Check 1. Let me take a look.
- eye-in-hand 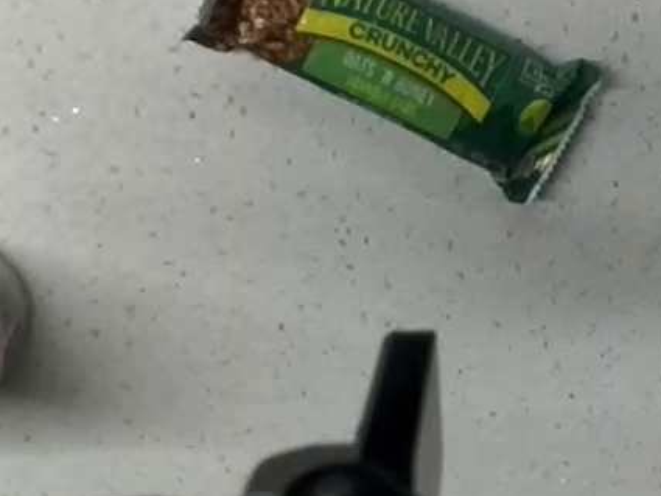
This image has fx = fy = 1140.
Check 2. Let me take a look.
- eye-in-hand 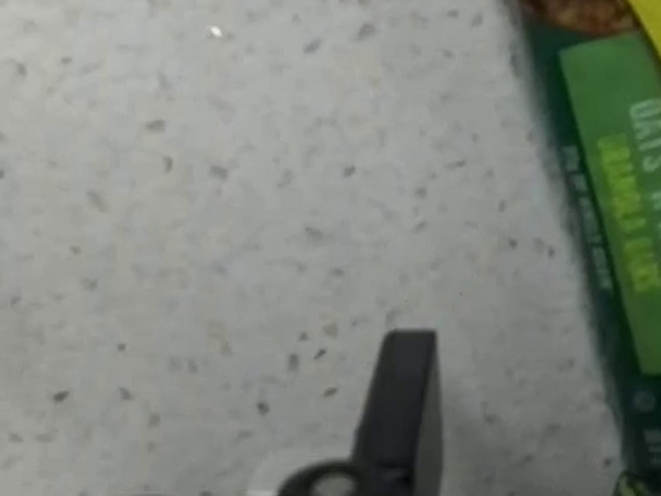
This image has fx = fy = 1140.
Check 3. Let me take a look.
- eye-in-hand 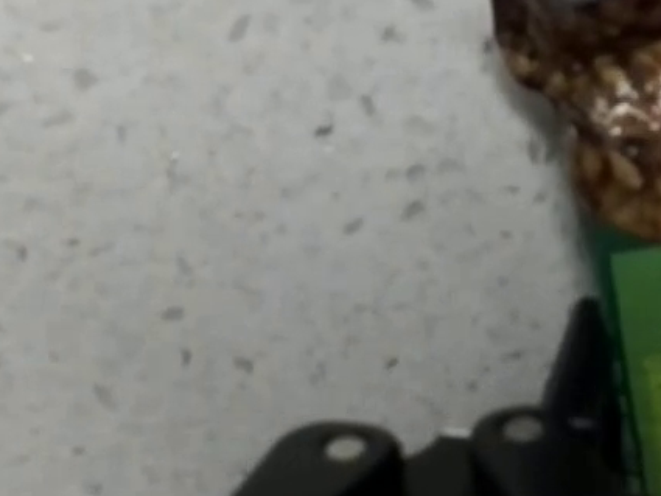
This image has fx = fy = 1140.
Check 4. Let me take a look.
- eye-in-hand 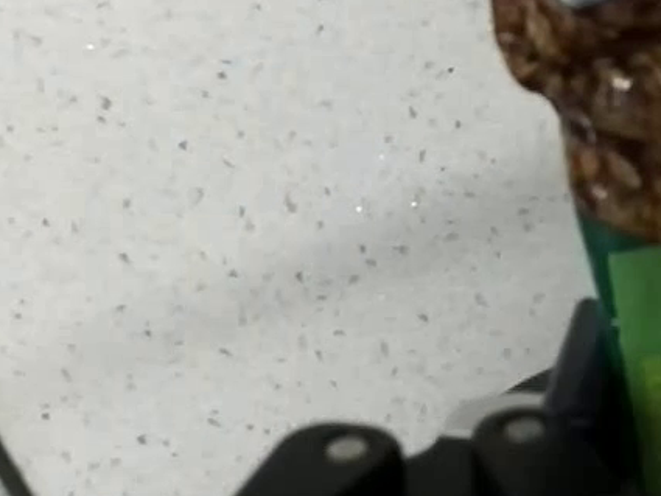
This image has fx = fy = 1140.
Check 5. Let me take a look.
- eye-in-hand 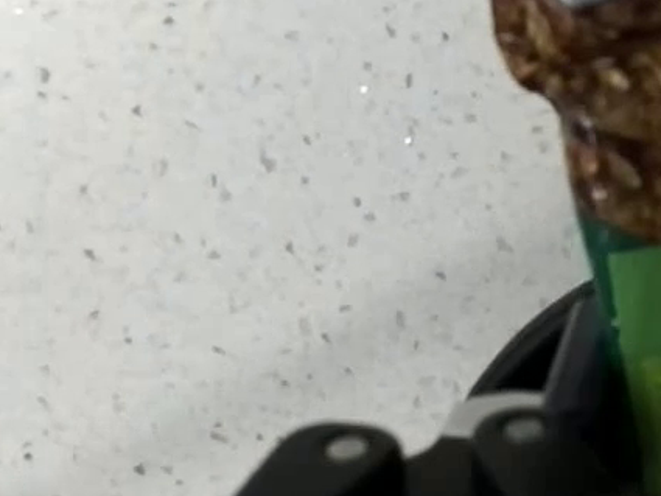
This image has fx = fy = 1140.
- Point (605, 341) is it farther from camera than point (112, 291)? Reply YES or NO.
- NO
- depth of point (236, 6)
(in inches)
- approx. 10.1 inches
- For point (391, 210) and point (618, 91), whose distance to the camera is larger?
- point (391, 210)
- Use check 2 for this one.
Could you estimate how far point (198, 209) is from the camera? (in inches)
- approx. 7.8 inches
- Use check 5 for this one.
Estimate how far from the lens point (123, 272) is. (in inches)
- approx. 10.9 inches
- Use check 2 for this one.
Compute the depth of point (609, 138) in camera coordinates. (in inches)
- approx. 6.4 inches
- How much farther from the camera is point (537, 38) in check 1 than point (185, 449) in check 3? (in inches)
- 8.2 inches
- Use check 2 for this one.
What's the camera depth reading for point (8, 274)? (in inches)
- approx. 8.0 inches
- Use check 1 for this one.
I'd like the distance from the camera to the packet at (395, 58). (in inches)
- approx. 14.2 inches
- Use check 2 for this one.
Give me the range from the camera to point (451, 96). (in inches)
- approx. 7.4 inches
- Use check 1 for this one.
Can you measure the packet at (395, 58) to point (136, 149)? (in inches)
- approx. 3.8 inches
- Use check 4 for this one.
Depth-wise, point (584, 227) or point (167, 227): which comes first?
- point (584, 227)
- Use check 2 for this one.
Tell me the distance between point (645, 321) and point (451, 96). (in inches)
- approx. 2.0 inches
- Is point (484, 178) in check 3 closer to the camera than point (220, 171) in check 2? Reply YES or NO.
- YES
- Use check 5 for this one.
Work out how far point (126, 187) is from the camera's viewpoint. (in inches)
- approx. 10.7 inches
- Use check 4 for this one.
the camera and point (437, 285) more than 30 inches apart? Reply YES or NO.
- NO
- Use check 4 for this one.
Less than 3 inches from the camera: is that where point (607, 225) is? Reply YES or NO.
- NO
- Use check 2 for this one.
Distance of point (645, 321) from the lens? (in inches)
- approx. 6.6 inches
